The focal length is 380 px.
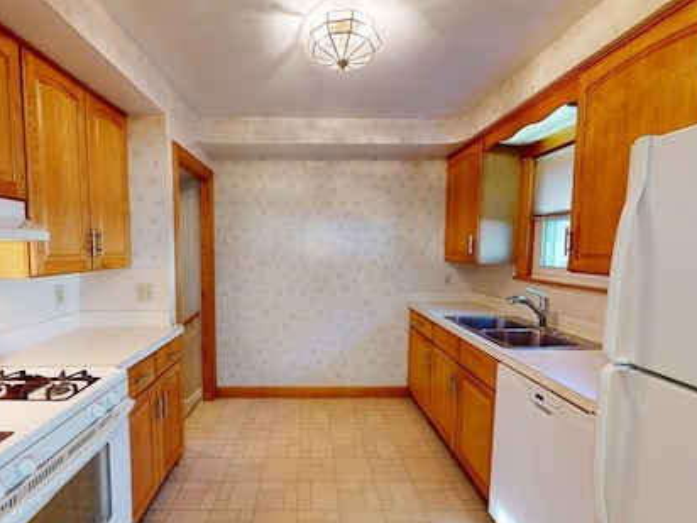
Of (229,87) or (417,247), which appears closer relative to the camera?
(229,87)

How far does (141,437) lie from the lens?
169 centimetres

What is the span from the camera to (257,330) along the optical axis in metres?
3.42

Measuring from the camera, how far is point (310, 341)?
11.4 feet

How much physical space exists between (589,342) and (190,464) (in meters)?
2.43

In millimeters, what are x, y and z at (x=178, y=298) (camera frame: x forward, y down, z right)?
(2430, 252, -1152)

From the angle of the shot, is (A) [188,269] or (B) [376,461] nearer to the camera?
(B) [376,461]

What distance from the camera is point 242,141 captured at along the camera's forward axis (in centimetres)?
291

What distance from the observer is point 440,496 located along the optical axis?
2156mm

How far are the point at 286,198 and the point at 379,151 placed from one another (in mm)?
893

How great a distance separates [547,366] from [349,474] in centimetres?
137

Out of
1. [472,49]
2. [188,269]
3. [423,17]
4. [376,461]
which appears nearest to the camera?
[423,17]

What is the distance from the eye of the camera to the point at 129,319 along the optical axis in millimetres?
2200

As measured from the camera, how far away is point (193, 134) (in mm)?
2759

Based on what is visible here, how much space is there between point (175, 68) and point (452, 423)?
2705 millimetres

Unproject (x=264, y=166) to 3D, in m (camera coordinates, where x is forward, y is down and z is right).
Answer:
(3.35, -0.83, -0.77)

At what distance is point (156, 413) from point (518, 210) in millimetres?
2729

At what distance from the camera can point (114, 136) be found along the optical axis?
2.05m

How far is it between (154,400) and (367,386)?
2119mm

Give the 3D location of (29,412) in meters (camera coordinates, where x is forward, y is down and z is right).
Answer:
(1.03, 0.45, -0.96)

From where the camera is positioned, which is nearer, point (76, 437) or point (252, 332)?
point (76, 437)

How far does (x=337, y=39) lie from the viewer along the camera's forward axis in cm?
174

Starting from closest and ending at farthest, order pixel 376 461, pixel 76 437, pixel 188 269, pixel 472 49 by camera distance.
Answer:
pixel 76 437
pixel 472 49
pixel 376 461
pixel 188 269
